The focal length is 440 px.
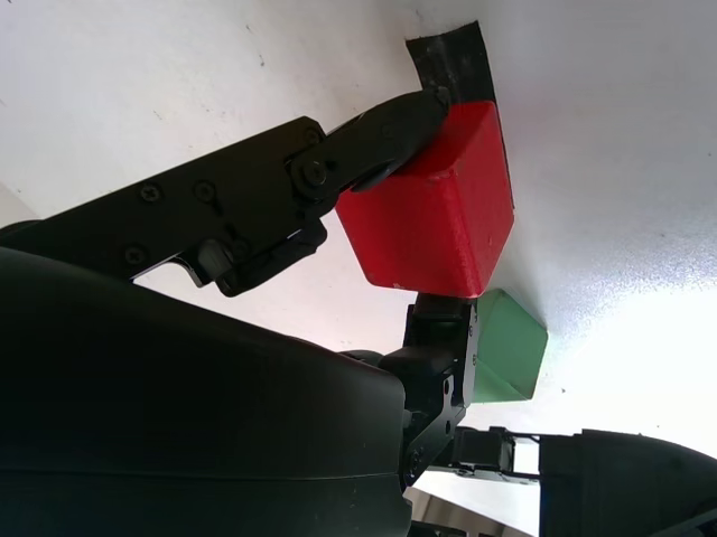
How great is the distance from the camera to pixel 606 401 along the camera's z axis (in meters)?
0.30

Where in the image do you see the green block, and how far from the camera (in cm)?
(510, 346), 25.0 cm

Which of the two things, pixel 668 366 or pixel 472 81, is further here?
pixel 668 366

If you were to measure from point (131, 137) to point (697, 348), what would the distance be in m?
0.36

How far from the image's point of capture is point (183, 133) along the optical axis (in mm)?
272

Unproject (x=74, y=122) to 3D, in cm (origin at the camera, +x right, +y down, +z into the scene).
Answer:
(-20.9, -10.5, 31.1)

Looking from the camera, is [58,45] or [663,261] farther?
[58,45]

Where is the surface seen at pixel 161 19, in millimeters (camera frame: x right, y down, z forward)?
(-101, -122, 213)

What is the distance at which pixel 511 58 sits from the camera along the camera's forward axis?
6.14 inches

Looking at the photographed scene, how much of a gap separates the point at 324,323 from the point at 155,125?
19.9 cm

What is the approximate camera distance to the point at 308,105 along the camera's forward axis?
0.21 meters

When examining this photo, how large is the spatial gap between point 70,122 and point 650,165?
14.15 inches

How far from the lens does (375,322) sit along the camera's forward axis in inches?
13.58

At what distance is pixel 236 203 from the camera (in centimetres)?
8.4

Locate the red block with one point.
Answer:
(430, 213)

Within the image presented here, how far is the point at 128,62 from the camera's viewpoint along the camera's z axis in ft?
0.80

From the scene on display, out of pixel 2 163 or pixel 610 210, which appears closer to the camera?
pixel 610 210

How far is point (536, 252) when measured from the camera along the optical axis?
0.22 meters

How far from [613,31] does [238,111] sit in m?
0.18
